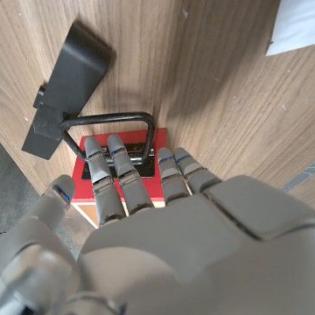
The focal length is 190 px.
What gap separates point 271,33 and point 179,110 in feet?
0.308

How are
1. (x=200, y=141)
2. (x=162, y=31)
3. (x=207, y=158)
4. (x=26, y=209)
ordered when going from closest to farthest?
(x=162, y=31) < (x=200, y=141) < (x=207, y=158) < (x=26, y=209)

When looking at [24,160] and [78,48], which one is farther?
[24,160]

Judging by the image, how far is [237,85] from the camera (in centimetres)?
21.3

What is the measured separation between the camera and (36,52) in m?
0.168

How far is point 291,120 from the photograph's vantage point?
254mm

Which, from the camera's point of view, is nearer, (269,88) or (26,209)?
(269,88)

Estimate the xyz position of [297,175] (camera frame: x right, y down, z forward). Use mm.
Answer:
(207, 26, 344)

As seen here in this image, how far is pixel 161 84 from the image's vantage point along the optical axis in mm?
204

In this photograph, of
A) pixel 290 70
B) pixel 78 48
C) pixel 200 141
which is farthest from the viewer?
pixel 200 141

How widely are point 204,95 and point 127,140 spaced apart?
3.80 inches

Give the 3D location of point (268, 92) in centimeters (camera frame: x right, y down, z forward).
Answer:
(10.7, -5.9, 22.1)

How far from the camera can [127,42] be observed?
170 millimetres

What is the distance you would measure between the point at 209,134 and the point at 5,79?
246 mm

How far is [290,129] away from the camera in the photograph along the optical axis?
0.867 ft

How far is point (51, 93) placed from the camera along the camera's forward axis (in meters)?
0.167

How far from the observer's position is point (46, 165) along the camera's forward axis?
1.010 feet

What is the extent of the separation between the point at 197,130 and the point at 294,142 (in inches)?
4.83

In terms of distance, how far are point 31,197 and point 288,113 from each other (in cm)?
123.0

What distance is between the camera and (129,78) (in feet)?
0.645

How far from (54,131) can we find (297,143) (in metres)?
0.298

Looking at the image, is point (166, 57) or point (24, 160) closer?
point (166, 57)

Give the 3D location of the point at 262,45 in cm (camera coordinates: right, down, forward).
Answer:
(8.4, -8.6, 18.5)
